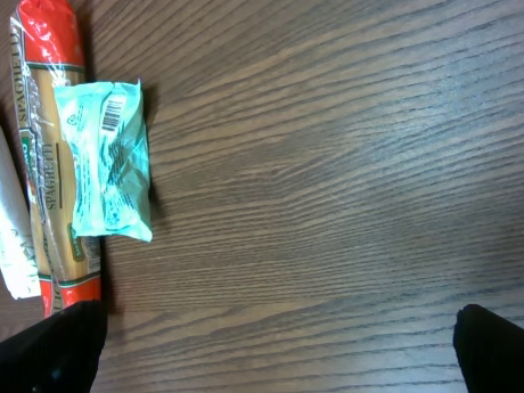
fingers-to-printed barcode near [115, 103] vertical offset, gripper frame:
Up: 1.3 centimeters.
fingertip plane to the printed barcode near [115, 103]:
20.7 centimeters.
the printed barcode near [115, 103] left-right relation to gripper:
Left.
